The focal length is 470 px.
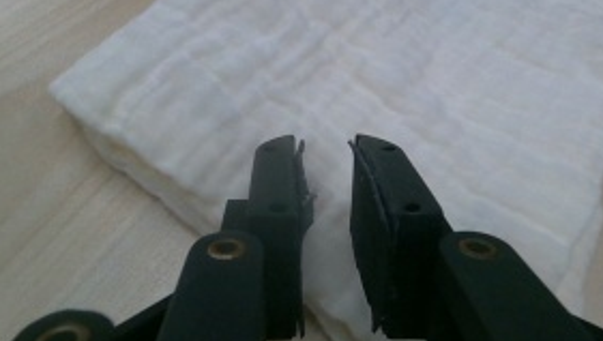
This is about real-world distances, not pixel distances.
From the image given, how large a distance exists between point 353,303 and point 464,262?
3.2cm

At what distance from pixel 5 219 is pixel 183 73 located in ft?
0.186

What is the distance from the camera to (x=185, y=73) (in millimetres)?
120

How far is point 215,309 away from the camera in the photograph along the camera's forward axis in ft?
0.188

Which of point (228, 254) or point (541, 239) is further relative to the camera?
point (541, 239)

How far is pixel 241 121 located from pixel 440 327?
0.221 feet

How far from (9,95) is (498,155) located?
0.136 meters

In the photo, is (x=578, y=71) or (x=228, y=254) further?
(x=578, y=71)

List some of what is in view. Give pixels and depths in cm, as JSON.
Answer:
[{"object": "cloth", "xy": [428, 28], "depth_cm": 16.0}]

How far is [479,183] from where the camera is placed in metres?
0.119

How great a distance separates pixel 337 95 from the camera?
0.430 feet

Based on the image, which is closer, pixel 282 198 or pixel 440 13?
pixel 282 198

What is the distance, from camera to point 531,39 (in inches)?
6.47

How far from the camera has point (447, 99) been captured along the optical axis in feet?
0.453

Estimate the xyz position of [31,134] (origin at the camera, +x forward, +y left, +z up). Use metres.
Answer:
(0.123, 0.074, 0.010)

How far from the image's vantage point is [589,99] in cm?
15.7

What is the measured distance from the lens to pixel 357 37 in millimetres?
149

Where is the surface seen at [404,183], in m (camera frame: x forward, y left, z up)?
(0.083, -0.018, -0.002)
